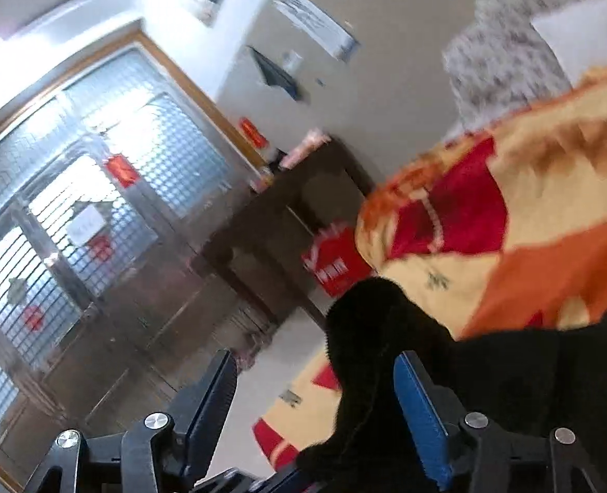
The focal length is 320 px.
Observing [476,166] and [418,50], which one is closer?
[476,166]

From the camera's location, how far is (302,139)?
2.104 m

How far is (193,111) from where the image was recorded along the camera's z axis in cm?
237.4

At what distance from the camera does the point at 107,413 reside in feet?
5.611

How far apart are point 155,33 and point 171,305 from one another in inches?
92.33

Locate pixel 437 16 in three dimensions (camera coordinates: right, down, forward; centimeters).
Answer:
(53.7, -96.8, 98.3)

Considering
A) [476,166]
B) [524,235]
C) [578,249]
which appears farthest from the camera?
[476,166]

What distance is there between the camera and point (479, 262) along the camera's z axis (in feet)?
1.062

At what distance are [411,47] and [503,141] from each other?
1077mm

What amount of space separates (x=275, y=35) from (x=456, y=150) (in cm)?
148.0

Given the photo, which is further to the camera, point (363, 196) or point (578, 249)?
point (363, 196)

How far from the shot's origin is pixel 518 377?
0.538 feet

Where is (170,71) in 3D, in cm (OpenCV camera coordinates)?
(-112.0, -150.4, 225.8)

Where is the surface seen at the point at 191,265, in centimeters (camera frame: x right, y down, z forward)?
(-81.6, 12.8, 222.7)

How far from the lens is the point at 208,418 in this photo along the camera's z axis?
79 millimetres

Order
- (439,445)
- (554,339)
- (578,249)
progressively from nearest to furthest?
(439,445) → (554,339) → (578,249)

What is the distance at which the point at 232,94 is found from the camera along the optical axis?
2.200 meters

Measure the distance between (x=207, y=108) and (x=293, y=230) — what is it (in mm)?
1259

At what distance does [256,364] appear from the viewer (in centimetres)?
220.2

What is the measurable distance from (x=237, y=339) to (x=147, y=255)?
90.3 centimetres

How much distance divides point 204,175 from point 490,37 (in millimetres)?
2139

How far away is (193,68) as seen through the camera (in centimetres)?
222.4

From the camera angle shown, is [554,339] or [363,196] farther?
[363,196]
